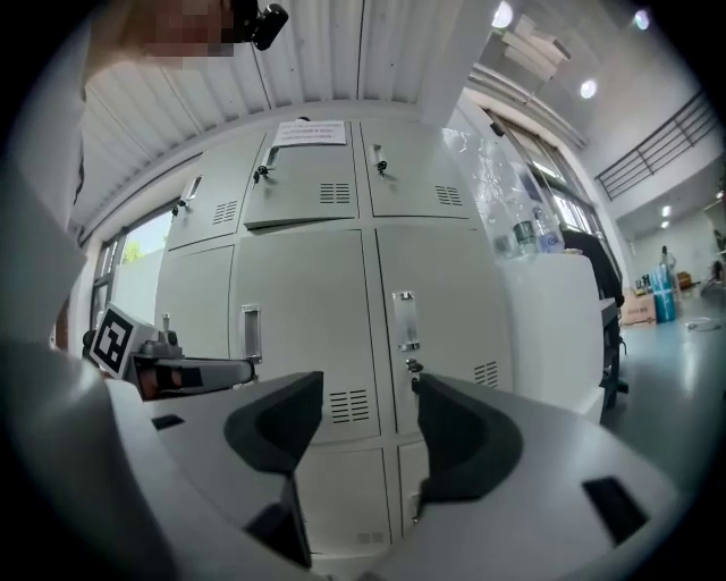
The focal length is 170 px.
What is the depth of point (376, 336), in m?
0.308
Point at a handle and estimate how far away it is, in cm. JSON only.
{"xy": [404, 300], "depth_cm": 32.2}
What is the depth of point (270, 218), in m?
0.333
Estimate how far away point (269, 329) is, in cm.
28.9
